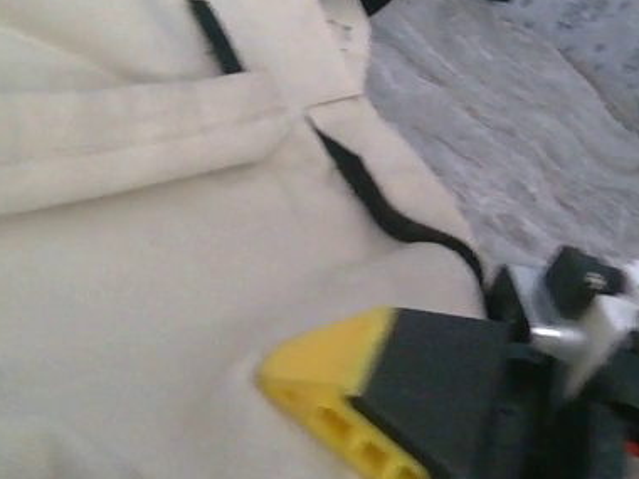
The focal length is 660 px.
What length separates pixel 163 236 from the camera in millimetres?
265

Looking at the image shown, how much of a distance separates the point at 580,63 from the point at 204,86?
0.48m

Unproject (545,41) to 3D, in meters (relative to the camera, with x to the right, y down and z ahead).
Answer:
(0.211, -0.184, 0.611)

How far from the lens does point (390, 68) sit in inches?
17.65

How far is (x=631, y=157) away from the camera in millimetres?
629

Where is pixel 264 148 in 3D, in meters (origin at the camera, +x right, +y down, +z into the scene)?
(-0.024, -0.040, 0.305)

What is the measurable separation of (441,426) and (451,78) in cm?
37.9

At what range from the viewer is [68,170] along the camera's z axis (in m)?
0.24

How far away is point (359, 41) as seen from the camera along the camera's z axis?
0.42 m

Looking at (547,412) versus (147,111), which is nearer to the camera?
(547,412)

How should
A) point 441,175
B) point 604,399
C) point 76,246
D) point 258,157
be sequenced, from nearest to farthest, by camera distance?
point 604,399 < point 76,246 < point 258,157 < point 441,175

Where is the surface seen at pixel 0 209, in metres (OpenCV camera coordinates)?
(-0.104, -0.009, 0.226)

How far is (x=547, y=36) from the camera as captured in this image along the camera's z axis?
2.044 ft

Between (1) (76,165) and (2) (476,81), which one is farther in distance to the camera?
(2) (476,81)

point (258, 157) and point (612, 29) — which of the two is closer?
point (258, 157)

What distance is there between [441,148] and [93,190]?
26.1 centimetres

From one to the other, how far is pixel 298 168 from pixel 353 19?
0.15 metres

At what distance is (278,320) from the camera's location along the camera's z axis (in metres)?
0.27

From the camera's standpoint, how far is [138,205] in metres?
0.26

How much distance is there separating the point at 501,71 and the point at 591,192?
128mm

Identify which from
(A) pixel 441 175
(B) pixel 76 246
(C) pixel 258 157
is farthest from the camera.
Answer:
(A) pixel 441 175

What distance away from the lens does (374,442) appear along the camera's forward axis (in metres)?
0.16

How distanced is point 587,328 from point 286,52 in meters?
0.22
